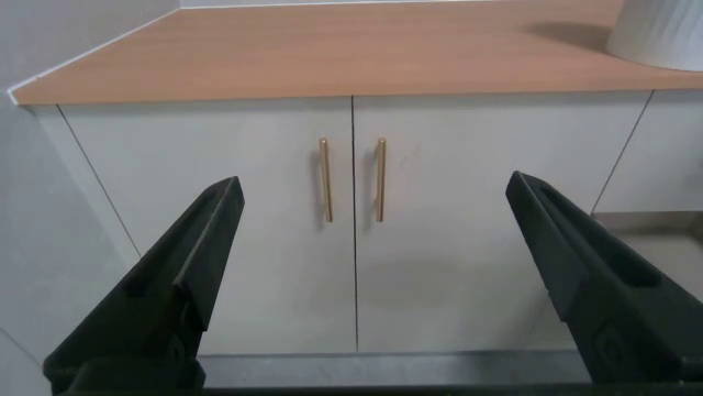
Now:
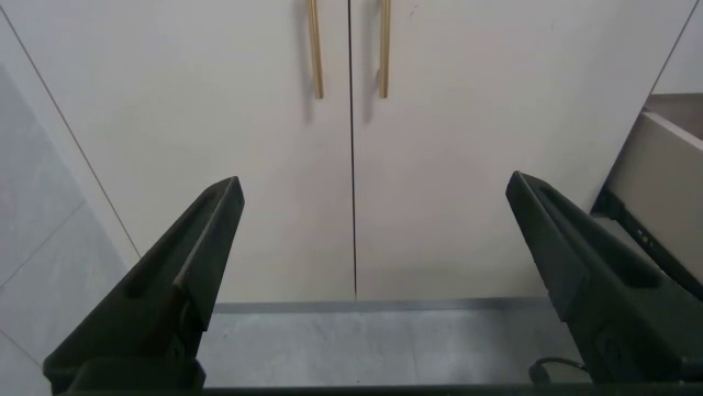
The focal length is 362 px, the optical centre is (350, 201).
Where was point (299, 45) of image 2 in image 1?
[313, 185]
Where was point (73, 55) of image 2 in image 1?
[135, 191]
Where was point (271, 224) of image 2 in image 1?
[287, 300]
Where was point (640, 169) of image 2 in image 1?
hidden
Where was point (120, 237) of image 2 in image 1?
hidden
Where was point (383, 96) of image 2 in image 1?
[380, 220]
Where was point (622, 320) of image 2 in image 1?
on the gripper
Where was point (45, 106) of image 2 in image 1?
[109, 221]
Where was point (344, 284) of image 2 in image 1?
[347, 341]
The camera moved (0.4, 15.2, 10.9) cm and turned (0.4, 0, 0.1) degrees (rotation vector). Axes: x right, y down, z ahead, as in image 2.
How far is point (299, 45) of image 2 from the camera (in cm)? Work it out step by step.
Same point in image 1: (313, 185)
Lens distortion: small
Without the rotation = (313, 185) rotated by (-0.4, 0, -0.1) degrees = (313, 188)
Parallax in y = 188 − 45 = 143 px
Pixels from centre = 188 − 201 = -13 px
Depth = (focal length × move down − pixels from centre × move ahead) ÷ parallax = (362 × 15.2 − (-13) × 10.9) ÷ 143 = (5502.4 − (-141.7)) ÷ 143 = 5644.1 ÷ 143 = 39.5 cm
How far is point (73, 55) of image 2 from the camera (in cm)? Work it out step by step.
Same point in image 1: (135, 191)
Lens distortion: small
Without the rotation = (135, 191) rotated by (-0.4, 0, -0.1) degrees = (135, 194)
Parallax in y = 194 − 55 = 139 px
Pixels from centre = 194 − 201 = -7 px
Depth = (focal length × move down − pixels from centre × move ahead) ÷ parallax = (362 × 15.2 − (-7) × 10.9) ÷ 139 = (5502.4 − (-76.3)) ÷ 139 = 5578.7 ÷ 139 = 40.1 cm
